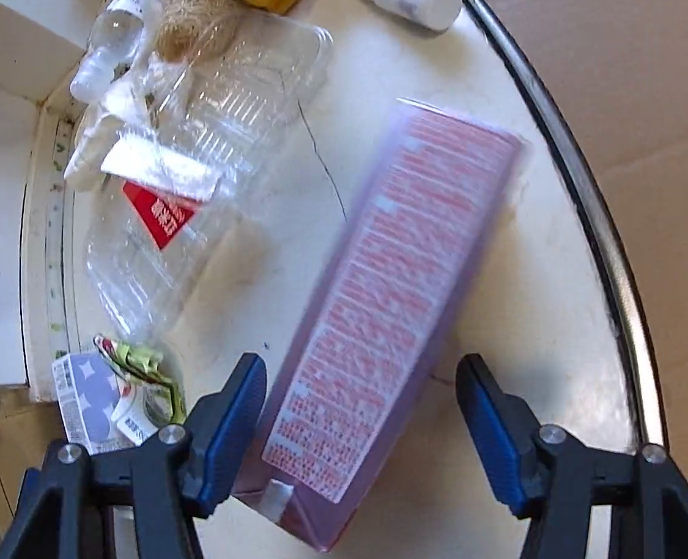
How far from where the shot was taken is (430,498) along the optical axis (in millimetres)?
132

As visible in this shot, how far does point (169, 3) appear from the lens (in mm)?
171

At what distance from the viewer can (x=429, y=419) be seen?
13.6 centimetres

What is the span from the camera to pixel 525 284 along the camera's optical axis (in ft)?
0.415

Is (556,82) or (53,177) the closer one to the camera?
(556,82)

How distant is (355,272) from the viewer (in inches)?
3.83

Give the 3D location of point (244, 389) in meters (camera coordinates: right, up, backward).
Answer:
(-0.028, -0.031, -0.100)

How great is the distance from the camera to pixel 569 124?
4.49 inches

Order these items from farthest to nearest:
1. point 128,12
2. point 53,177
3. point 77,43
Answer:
point 53,177 → point 77,43 → point 128,12

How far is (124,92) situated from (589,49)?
262 mm

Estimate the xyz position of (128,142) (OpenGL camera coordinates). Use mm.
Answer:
(-101, 62, -146)

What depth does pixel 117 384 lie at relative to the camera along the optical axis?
203 millimetres

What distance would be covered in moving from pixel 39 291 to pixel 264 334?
0.210m

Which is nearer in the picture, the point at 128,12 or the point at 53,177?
the point at 128,12

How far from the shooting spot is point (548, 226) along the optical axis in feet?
0.408

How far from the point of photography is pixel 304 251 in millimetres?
162

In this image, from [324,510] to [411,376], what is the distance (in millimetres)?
48

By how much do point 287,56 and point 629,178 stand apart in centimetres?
17.7

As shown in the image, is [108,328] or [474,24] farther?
[108,328]

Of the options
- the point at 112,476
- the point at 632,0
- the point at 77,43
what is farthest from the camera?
the point at 77,43

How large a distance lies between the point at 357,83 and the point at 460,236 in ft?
0.367

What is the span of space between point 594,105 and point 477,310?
9.4 centimetres

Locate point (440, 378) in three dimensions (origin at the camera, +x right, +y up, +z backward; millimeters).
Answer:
(36, -38, -136)
